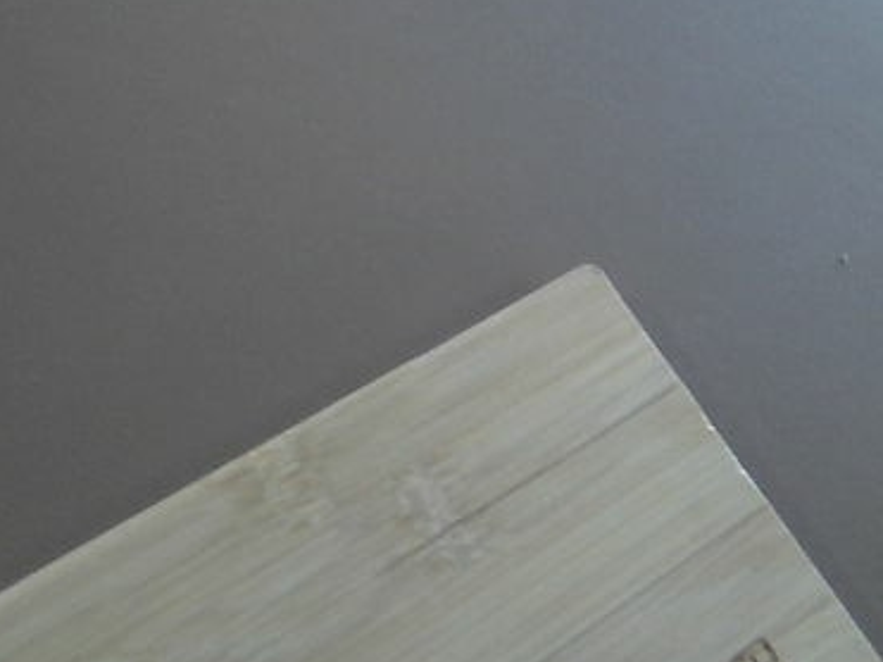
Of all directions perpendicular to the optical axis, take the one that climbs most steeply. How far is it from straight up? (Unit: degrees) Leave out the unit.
66

